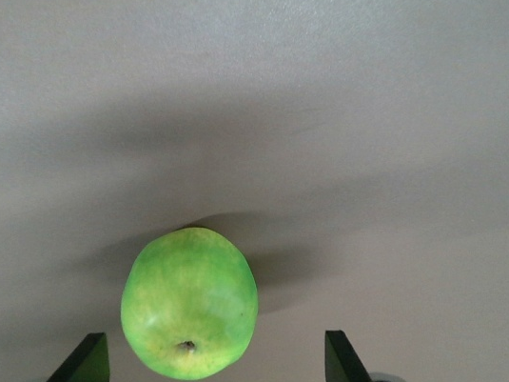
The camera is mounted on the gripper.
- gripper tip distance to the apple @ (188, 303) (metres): 0.028
